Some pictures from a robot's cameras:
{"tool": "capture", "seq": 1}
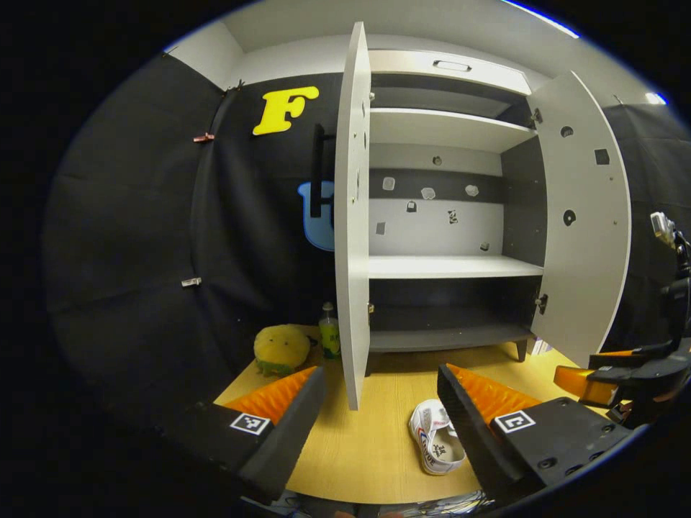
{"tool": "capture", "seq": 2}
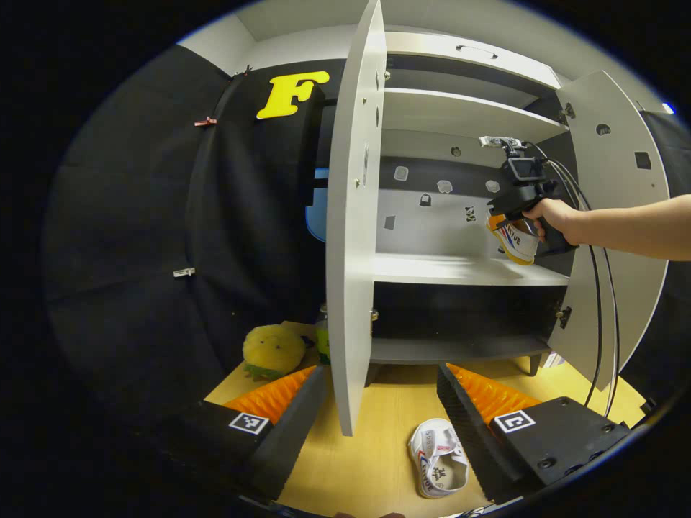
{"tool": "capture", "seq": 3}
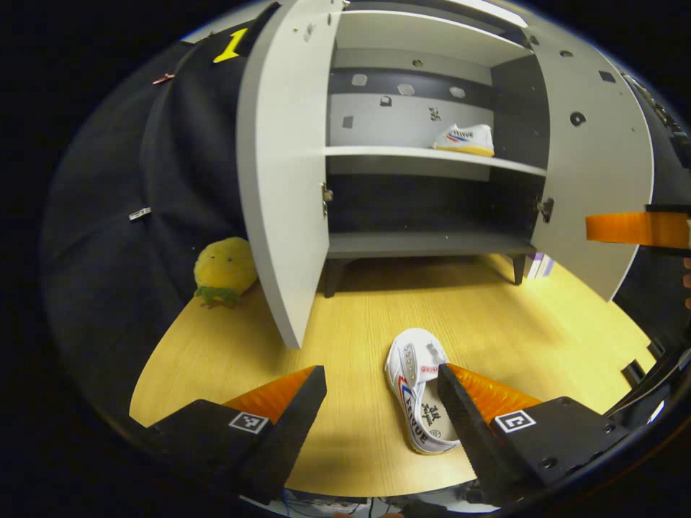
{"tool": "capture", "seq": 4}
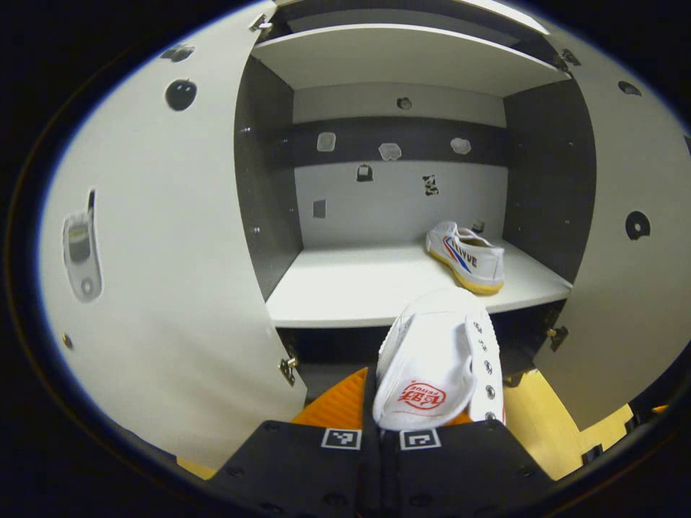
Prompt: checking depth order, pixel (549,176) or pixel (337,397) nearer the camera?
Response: pixel (337,397)

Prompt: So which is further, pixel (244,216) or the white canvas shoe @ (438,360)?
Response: pixel (244,216)

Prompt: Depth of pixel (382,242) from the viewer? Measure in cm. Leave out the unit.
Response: 51.4

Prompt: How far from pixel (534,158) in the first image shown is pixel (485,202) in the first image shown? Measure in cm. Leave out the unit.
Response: 26.8

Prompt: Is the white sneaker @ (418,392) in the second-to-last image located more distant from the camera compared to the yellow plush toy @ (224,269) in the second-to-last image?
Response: No

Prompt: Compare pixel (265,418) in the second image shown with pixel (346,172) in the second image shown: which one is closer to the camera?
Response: pixel (265,418) in the second image shown

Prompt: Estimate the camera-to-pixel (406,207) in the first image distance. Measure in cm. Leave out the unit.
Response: 73.3

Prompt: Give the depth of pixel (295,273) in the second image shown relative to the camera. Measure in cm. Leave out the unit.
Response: 82.8

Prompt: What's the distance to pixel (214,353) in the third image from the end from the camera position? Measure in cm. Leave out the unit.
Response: 85.2

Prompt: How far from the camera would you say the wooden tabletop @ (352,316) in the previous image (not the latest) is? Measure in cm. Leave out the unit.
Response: 42.6

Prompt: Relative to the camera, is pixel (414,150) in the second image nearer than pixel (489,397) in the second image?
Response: No

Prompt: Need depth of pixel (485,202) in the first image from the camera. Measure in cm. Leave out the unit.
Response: 67.0

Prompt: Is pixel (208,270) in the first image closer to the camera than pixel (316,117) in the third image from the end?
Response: No

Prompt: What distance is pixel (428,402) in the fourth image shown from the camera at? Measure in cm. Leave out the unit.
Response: 8.4

